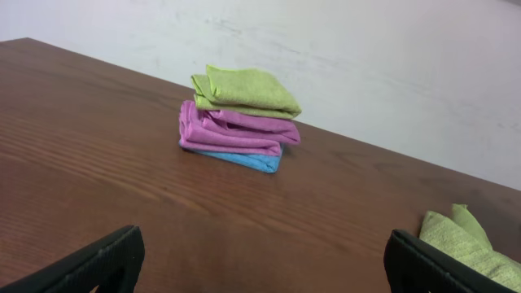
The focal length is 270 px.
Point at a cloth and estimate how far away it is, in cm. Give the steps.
Position in the image: (245, 90)
Endpoints: (194, 87), (292, 95)
Size in pixels = sqrt((292 - 194)^2 + (95 - 87)^2) = 98 px
Actual size ≈ 15.2 cm
Depth = focal length * actual size / size in pixels = 270 * 15.2 / 98 = 41.9 cm
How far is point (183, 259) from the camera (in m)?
0.254
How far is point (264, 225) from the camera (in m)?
0.323
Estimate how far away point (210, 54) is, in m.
0.594
